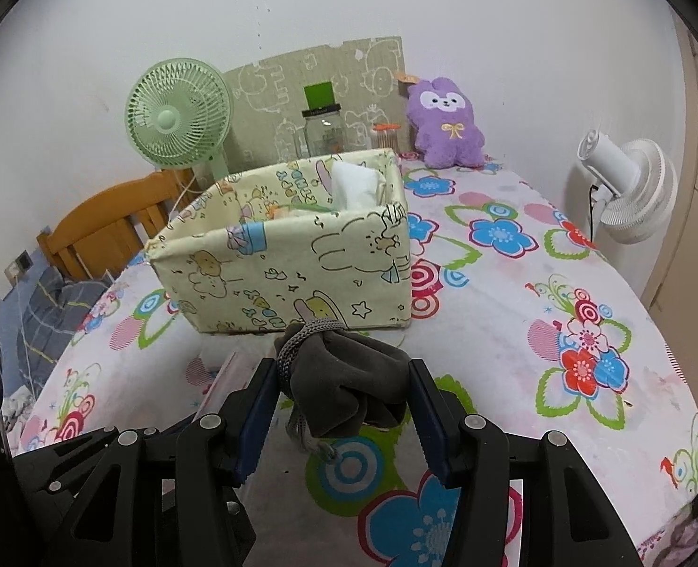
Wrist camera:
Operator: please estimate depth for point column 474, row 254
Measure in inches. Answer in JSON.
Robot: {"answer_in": 10.6}
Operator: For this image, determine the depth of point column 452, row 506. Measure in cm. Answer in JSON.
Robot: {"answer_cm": 11.0}
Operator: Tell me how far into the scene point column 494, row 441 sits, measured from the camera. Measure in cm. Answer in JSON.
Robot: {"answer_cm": 6.3}
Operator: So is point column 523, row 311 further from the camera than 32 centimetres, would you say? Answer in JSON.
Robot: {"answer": false}
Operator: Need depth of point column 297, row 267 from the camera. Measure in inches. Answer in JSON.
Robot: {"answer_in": 7.2}
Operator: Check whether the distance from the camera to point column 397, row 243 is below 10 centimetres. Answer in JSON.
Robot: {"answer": false}
